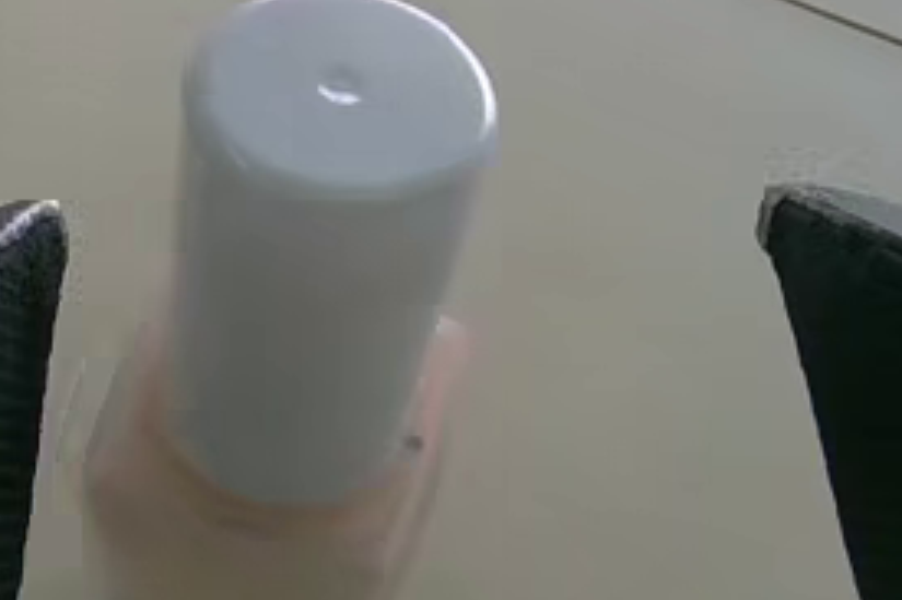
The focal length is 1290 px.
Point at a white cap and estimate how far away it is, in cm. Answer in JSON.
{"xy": [339, 113], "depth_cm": 9.6}
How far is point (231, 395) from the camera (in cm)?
11.0
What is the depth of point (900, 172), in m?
0.250
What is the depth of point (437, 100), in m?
0.098
